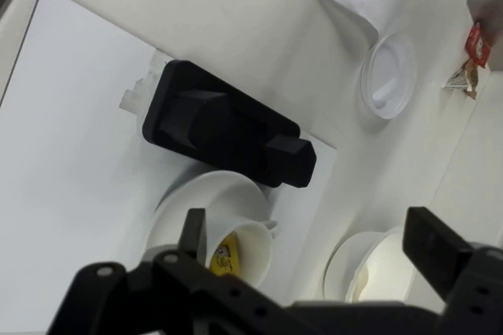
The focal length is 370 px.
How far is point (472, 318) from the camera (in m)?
0.081
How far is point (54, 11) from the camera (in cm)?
20.4
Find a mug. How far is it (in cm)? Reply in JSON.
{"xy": [257, 251], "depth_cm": 28.3}
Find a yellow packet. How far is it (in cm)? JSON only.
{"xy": [225, 254], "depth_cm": 27.9}
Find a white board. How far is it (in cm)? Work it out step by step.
Position in the image: (53, 182)
Edges: (25, 331), (129, 34)
Span in the image = √((129 - 25)² + (331 - 34)²) = 315 px
Actual span ≈ 20.0 cm
Depth = focal length · actual span / span in the image = 370 · 20.0 / 315 = 23.5 cm
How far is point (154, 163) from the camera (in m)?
0.265
